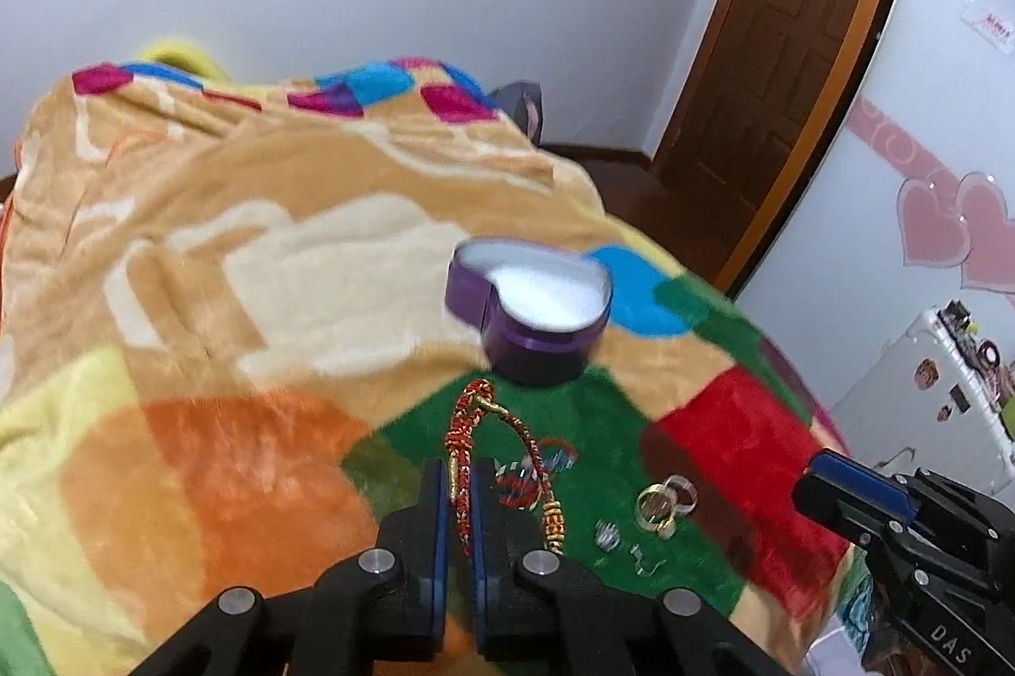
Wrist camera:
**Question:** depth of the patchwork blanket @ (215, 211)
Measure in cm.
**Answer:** 28.0 cm

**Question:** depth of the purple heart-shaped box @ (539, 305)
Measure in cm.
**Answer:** 23.1 cm

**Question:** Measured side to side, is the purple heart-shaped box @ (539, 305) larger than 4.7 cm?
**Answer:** Yes

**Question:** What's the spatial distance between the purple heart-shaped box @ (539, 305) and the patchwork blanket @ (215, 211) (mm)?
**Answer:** 235 mm

